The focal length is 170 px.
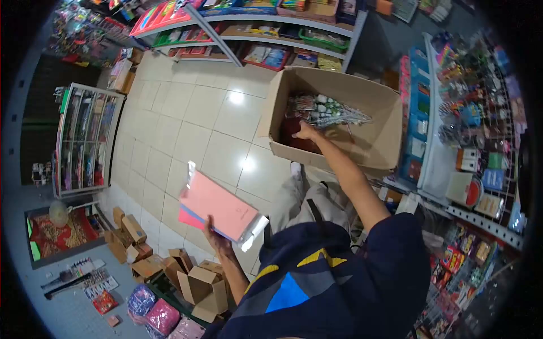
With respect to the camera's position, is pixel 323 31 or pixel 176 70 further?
pixel 176 70

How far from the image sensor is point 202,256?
158.1cm

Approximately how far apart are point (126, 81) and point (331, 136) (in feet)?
8.815

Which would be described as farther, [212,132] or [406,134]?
[212,132]

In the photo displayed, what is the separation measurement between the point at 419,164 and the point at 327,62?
92.4 cm

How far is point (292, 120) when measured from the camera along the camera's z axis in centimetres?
82.1

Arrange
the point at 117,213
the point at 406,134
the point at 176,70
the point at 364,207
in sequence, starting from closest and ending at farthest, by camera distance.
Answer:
1. the point at 364,207
2. the point at 406,134
3. the point at 176,70
4. the point at 117,213

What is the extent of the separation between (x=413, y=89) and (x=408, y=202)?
0.589m

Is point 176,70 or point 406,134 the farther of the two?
point 176,70

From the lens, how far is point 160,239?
167.0cm

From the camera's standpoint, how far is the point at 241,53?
4.141 ft

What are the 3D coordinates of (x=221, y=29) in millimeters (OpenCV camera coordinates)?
(-313, -1005, 890)

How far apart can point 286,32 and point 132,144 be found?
85.45 inches

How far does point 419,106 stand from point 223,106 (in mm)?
1526

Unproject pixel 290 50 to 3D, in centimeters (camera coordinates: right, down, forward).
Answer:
(19.6, -98.6, 114.0)

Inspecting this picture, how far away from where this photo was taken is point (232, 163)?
1.498 m

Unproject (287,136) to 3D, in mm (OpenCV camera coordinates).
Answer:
(103, -172, 825)

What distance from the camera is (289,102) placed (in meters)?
0.801

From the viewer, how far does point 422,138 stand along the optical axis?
585 millimetres

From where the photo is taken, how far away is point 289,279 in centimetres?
28.9

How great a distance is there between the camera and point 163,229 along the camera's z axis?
5.333 feet

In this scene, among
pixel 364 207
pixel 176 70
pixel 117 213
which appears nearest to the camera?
pixel 364 207

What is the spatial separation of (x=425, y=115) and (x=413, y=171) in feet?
1.045
